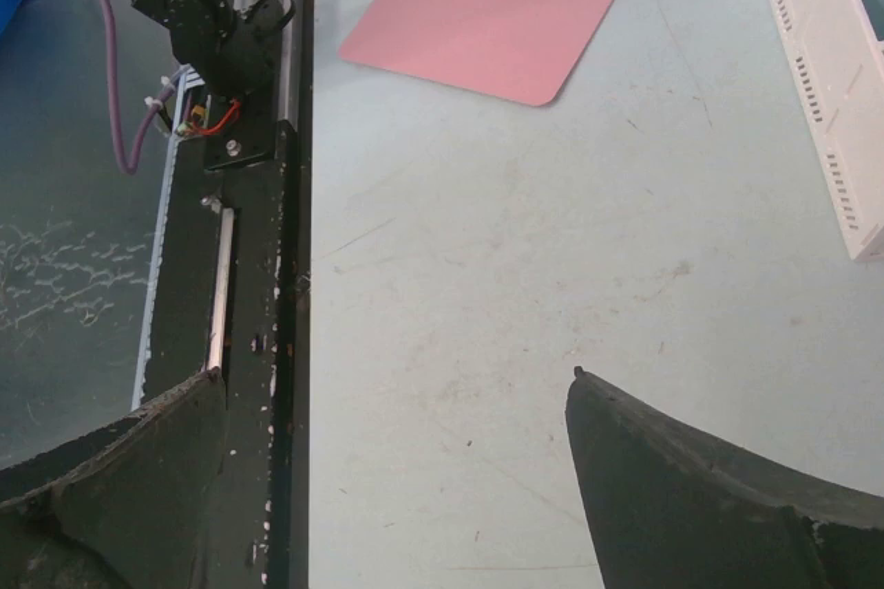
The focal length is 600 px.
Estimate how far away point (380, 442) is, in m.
0.406
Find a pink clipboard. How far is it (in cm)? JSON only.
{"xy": [492, 40], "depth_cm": 50.7}
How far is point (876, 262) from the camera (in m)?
0.353
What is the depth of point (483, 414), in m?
0.392
